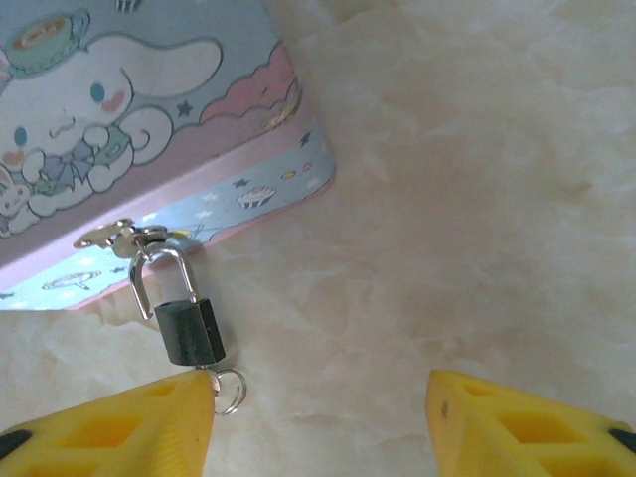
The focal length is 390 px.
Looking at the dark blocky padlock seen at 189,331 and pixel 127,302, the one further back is pixel 127,302.
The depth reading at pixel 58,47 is 14.5 cm.
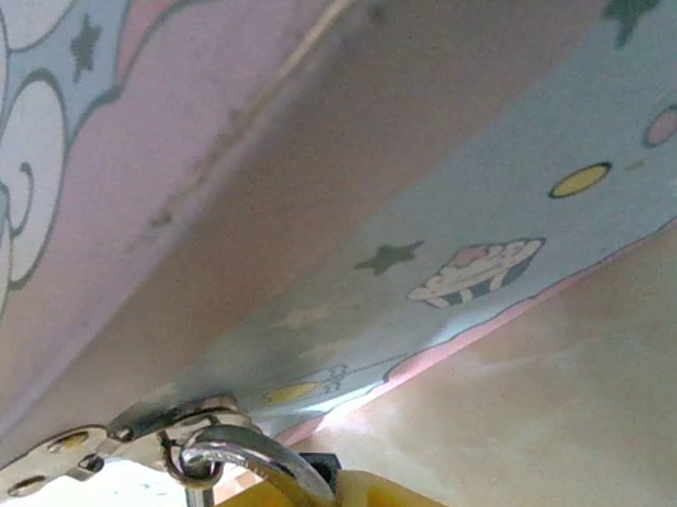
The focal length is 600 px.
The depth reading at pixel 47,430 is 6.7 cm.
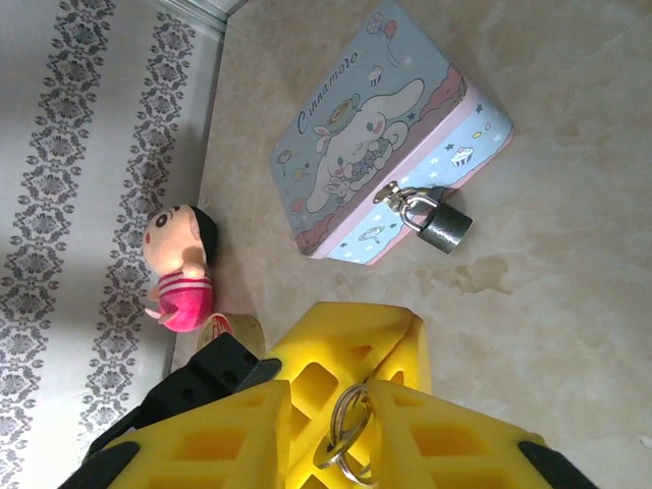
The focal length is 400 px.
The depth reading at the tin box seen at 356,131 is 30.0 cm.
